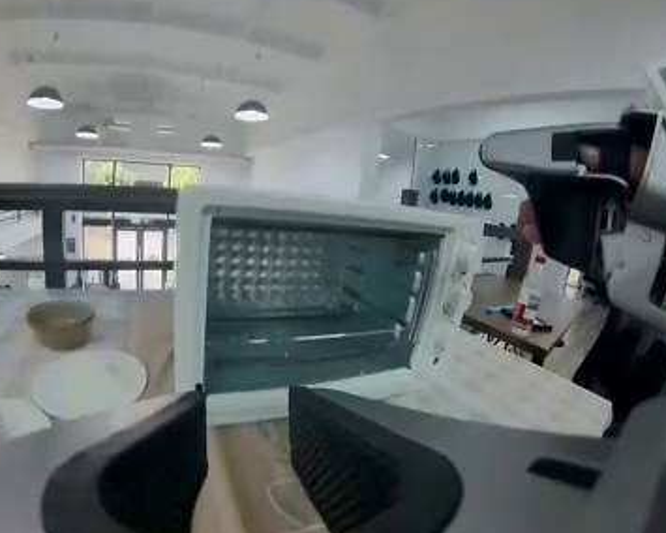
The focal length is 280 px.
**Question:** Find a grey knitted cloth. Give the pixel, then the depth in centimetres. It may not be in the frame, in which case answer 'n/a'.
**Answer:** n/a

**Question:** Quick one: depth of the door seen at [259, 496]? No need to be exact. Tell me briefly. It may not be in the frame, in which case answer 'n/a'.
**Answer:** The depth is 21 cm.

